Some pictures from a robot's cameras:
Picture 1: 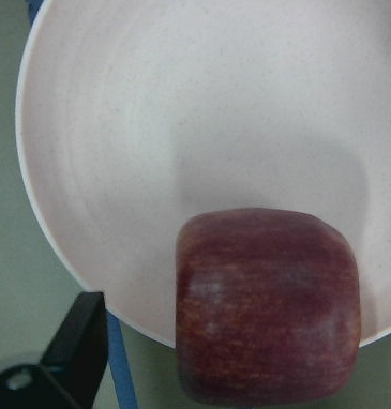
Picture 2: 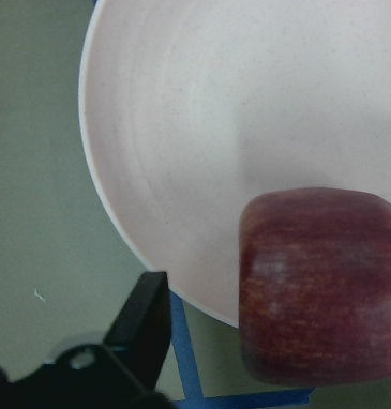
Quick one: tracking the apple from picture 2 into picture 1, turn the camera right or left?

left

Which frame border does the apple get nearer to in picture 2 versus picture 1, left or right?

right

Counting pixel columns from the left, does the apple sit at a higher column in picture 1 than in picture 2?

no

